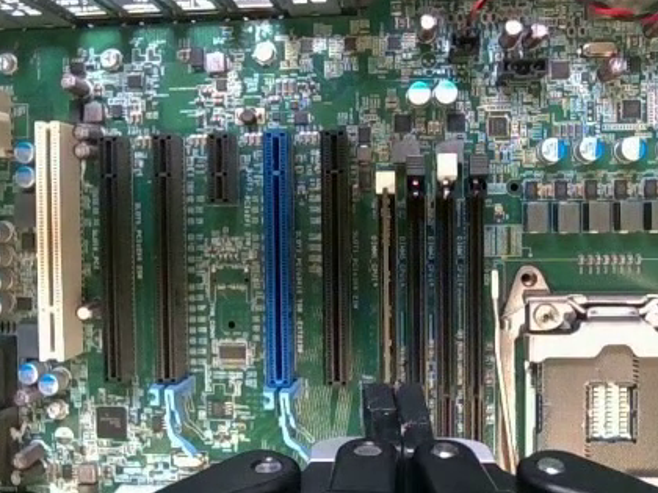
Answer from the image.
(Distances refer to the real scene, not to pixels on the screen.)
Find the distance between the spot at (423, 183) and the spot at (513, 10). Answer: Just about 7.0 cm.
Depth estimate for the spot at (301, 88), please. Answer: Depth: 22.2 cm.
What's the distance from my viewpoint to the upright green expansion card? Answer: I can't spot any upright green expansion card.
